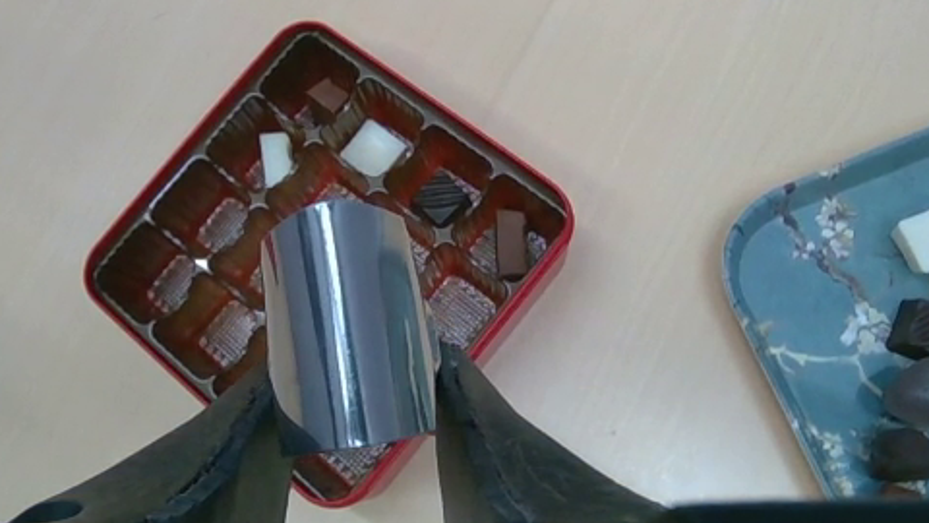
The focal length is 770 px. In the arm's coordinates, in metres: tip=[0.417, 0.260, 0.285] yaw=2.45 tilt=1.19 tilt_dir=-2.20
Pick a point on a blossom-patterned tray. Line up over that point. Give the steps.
Blossom-patterned tray: pixel (817, 276)
Spot straight below the gripper: (366, 365)
Error right in the image ≈ 0.180 m
Error up in the image ≈ 0.080 m
Image right, in the arm's axes = (cos(yaw), sin(yaw)) = (cos(2.45), sin(2.45)) = (-0.770, 0.638)
Image up, in the arm's axes = (-sin(yaw), cos(yaw)) = (-0.638, -0.770)
Move = error right · image right + error up · image up = 0.180 · (-0.770, 0.638) + 0.080 · (-0.638, -0.770) = (-0.190, 0.053) m
Goal = tip + move = (0.417, 0.260) + (-0.190, 0.053) = (0.227, 0.313) m
Distance to move = √((-0.190)² + 0.053²) = 0.197 m
Already lined up (within 0.02 m)? 0.197 ≥ 0.02, so no
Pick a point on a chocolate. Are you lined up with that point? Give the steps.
Chocolate: pixel (928, 330)
Spot straight below the gripper: (366, 365)
Error right in the image ≈ 0.219 m
Error up in the image ≈ 0.048 m
Image right, in the arm's axes = (cos(yaw), sin(yaw)) = (cos(2.45), sin(2.45)) = (-0.770, 0.638)
Image up, in the arm's axes = (-sin(yaw), cos(yaw)) = (-0.638, -0.770)
Move = error right · image right + error up · image up = 0.219 · (-0.770, 0.638) + 0.048 · (-0.638, -0.770) = (-0.199, 0.103) m
Goal = tip + move = (0.417, 0.260) + (-0.199, 0.103) = (0.218, 0.363) m
Distance to move = √((-0.199)² + 0.103²) = 0.224 m
Lined up (within 0.02 m)? 0.224 ≥ 0.02, so no
